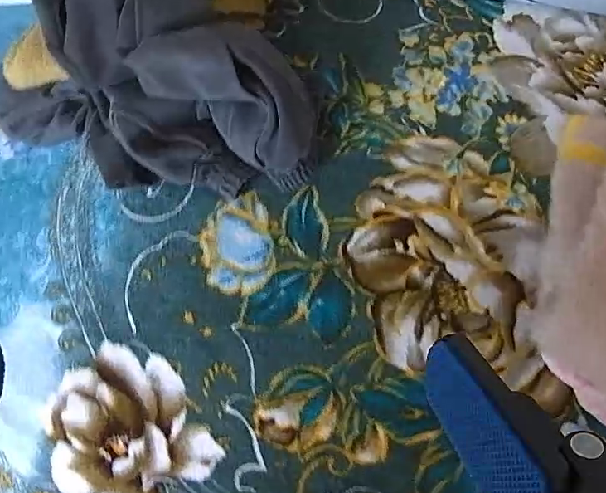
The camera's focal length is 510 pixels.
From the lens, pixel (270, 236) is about 425 millimeters away.
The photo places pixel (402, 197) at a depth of 413 millimeters.
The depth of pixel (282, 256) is 417 millimeters.
